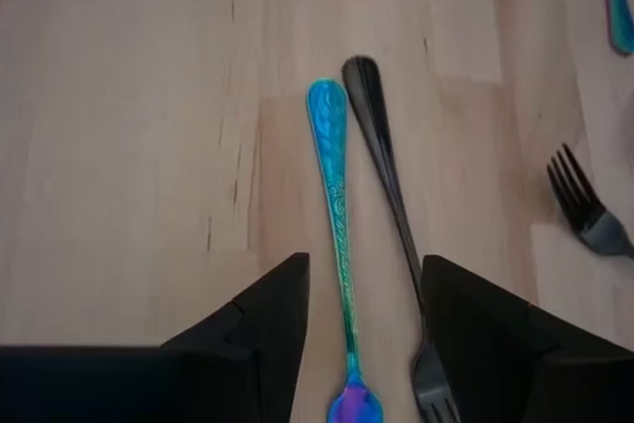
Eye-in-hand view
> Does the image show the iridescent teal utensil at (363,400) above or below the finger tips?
below
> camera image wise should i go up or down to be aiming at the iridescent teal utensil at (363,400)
down
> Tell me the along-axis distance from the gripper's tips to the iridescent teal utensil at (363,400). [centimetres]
3.2
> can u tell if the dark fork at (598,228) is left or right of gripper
right
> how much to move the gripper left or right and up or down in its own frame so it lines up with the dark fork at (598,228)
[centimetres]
12.6 to the right; 2.5 down
